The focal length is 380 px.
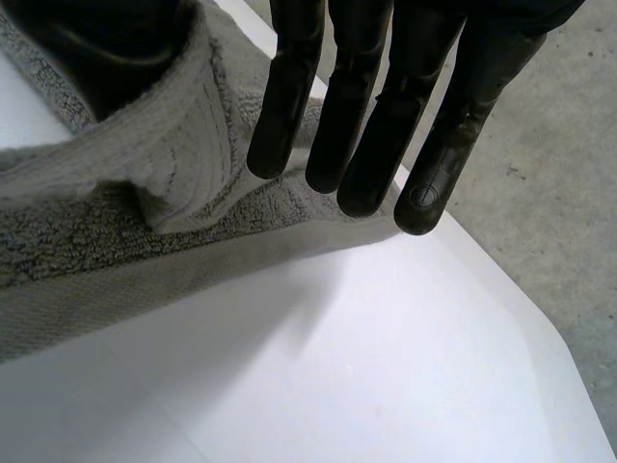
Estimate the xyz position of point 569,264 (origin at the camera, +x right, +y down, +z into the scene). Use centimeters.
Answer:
(38.8, 5.4, 55.2)

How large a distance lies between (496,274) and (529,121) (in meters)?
0.219

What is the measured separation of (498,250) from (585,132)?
0.196 m

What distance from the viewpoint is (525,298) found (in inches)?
22.32

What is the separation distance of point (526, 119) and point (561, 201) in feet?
0.415

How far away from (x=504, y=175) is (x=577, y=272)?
0.588 ft

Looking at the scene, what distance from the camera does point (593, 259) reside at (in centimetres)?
53.9

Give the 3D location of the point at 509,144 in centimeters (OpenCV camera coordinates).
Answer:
(29.0, -11.9, 53.6)

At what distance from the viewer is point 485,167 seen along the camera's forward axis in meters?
0.556

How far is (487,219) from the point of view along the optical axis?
22.71 inches

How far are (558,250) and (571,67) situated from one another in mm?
251

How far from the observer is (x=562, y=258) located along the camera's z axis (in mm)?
553

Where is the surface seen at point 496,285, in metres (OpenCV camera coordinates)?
(0.267, 0.080, 0.525)

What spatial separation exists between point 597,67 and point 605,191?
0.162 meters

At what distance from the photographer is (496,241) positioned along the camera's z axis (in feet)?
1.904

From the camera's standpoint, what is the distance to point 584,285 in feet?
1.814

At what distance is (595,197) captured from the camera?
517mm

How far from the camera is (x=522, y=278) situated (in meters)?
0.582
